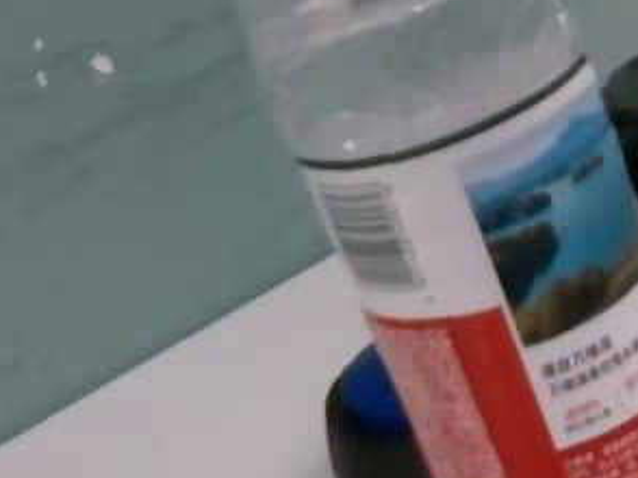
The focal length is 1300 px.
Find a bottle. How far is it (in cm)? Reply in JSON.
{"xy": [430, 81], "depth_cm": 24.8}
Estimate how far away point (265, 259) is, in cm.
58.5
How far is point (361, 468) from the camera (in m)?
0.368
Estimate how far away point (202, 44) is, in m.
0.556
